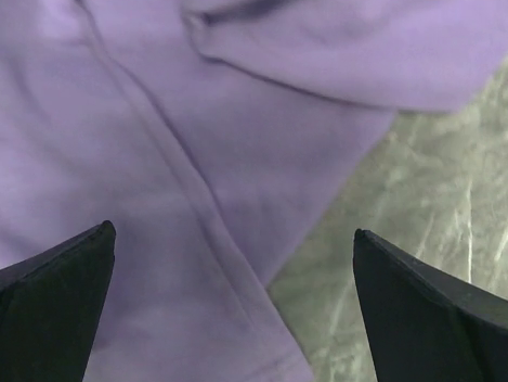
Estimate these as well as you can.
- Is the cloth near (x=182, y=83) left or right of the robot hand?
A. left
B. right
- A
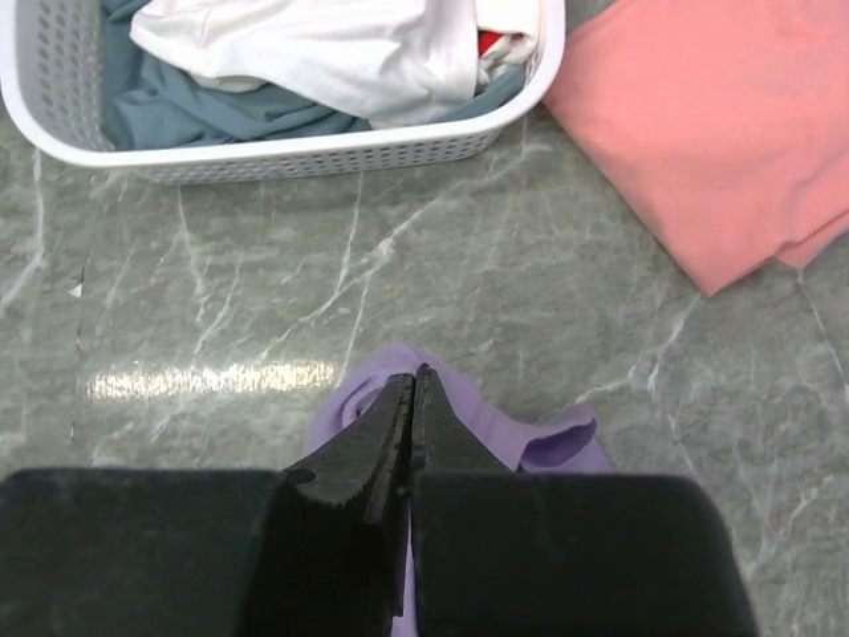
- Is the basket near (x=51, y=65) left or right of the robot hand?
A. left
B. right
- A
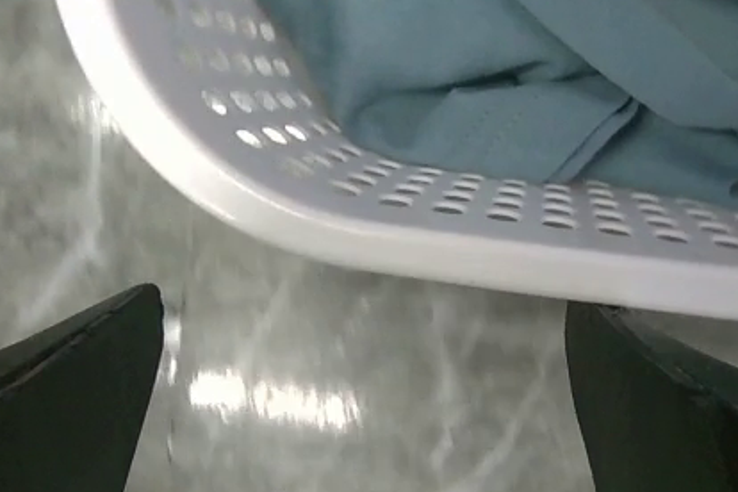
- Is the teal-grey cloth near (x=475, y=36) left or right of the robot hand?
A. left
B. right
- B
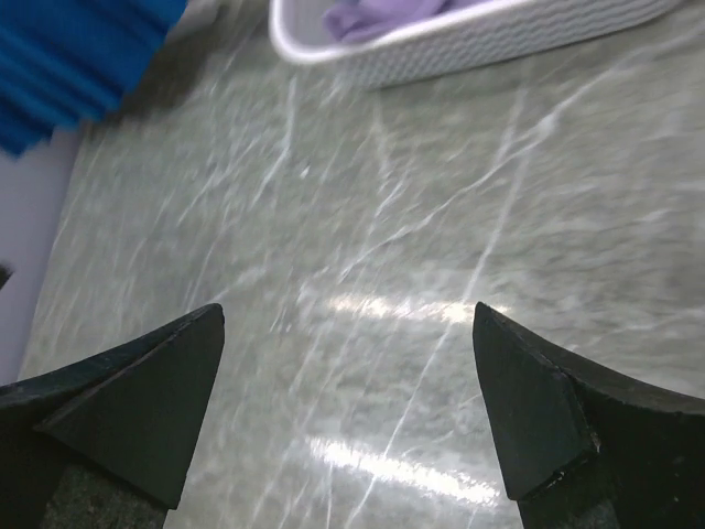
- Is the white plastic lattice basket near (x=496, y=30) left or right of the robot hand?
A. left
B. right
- B
